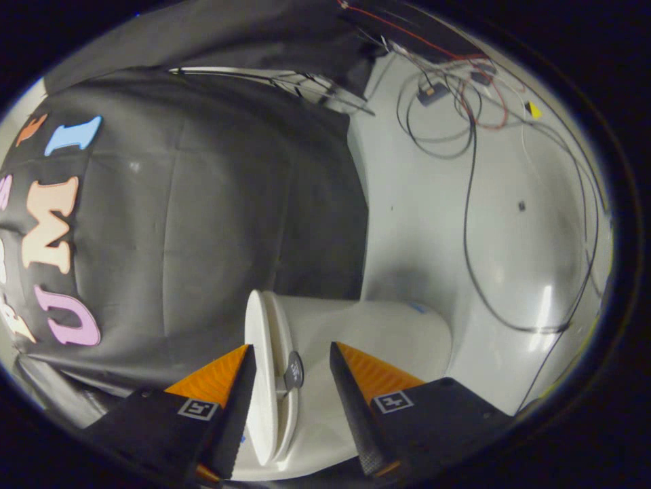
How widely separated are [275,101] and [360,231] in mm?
516

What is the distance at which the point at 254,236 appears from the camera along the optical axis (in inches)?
20.17

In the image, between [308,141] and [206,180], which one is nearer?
[206,180]

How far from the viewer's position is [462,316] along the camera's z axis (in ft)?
0.934

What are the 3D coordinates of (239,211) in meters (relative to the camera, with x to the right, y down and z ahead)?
(-0.205, -0.092, 0.490)

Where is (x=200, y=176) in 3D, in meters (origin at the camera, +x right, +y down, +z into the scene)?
(-0.296, -0.194, 0.442)

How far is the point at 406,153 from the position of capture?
1.492 ft

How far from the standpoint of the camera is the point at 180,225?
1.456 ft

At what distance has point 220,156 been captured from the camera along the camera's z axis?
0.452 m

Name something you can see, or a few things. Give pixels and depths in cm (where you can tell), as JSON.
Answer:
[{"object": "white wall", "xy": [430, 217], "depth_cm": 39.1}, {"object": "black cloth", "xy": [234, 204], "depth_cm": 48.4}, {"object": "seat", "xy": [282, 339]}, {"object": "toilet lid", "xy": [260, 380]}]

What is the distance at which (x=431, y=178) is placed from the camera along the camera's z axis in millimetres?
388

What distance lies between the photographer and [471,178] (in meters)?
0.296

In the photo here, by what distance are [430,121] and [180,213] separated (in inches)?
25.21

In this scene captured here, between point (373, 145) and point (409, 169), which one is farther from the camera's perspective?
point (373, 145)

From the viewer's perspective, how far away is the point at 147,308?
0.435m

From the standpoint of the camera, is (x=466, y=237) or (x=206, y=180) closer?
(x=466, y=237)

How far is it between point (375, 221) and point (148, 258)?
24.02 inches

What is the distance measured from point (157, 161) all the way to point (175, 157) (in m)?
0.053
